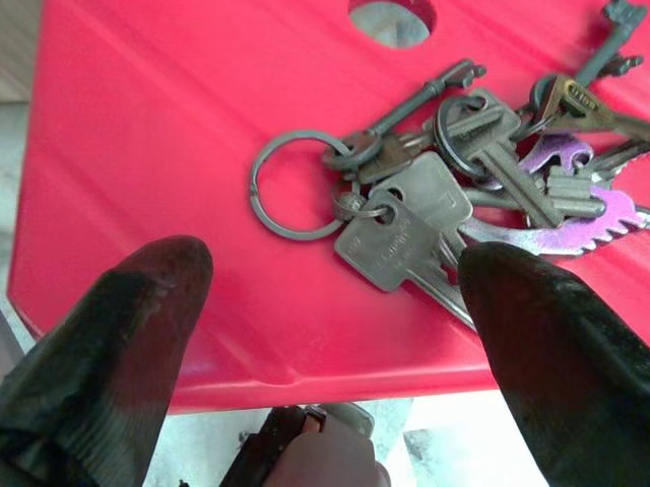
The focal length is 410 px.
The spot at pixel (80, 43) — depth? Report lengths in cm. 14.3 centimetres
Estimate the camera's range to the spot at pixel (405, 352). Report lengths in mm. 113 millimetres
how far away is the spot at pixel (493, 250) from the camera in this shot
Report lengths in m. 0.090 metres
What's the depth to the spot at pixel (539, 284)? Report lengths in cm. 7.1 centimetres
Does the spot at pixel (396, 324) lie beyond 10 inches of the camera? no
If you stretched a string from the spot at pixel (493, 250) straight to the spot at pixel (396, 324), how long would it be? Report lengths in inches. 1.5 inches
